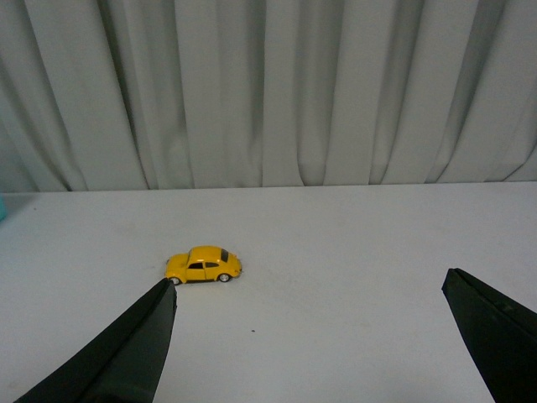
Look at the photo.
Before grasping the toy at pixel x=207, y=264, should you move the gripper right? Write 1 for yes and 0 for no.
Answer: 0
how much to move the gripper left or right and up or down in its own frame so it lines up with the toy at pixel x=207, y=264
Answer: left by 0.089 metres, down by 0.216 metres
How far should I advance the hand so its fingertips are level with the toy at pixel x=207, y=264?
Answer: about 0.265 metres
